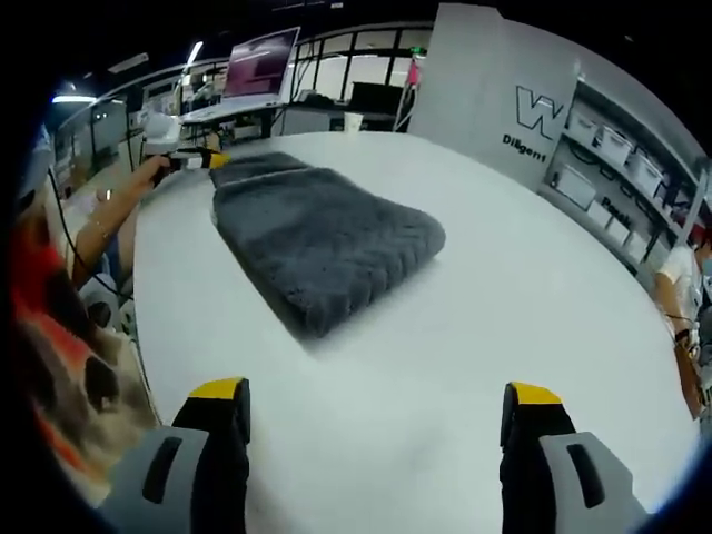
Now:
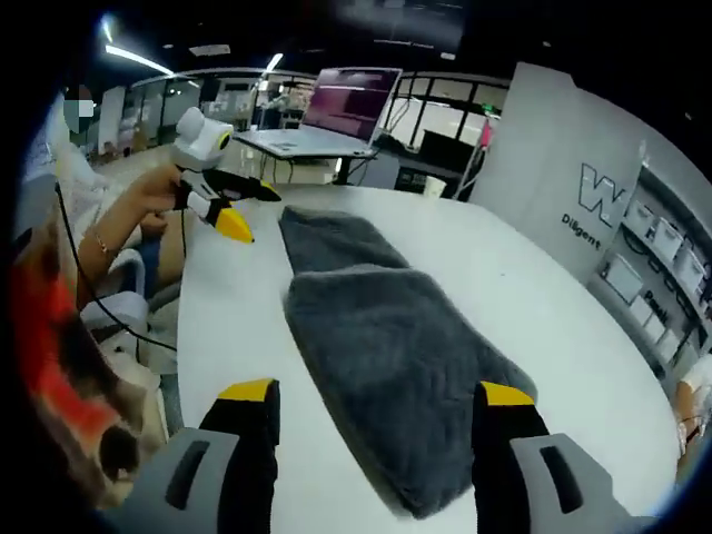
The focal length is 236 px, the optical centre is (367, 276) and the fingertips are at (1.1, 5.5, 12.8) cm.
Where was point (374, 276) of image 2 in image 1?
[281, 176]
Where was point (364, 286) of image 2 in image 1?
[274, 185]
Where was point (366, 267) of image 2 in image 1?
[277, 175]
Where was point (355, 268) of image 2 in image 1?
[266, 175]
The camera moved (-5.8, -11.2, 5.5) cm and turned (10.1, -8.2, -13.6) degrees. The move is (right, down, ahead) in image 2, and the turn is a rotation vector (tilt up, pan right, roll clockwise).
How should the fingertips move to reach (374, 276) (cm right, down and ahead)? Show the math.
Same point in image 1: (281, 176)
Lens distortion: too large to triangulate
Depth ≈ 29.1 cm
Right of the camera = (x − centre x) × depth / focal length = (374 − 367) × 29.1 / 236 = 0.9 cm
Down from the camera = (y − centre y) × depth / focal length = (276 − 276) × 29.1 / 236 = 0.0 cm
Offset = (right, down, depth) − fingertips = (0.9, 0.0, 29.1) − (1.1, 5.5, 12.8) = (-0.2, -5.5, 16.3) cm
Would closing now pinch that exact spot? no
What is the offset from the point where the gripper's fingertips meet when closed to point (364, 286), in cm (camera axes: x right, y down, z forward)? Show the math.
Same point in image 1: (274, 185)
Lens distortion: too large to triangulate
Depth ≈ 27.7 cm
Right of the camera = (x − centre x) × depth / focal length = (364 − 367) × 27.7 / 236 = -0.4 cm
Down from the camera = (y − centre y) × depth / focal length = (286 − 276) × 27.7 / 236 = 1.2 cm
Offset = (right, down, depth) − fingertips = (-0.4, 1.2, 27.7) − (1.1, 5.5, 12.8) = (-1.5, -4.3, 14.9) cm
Would closing now pinch that exact spot? no
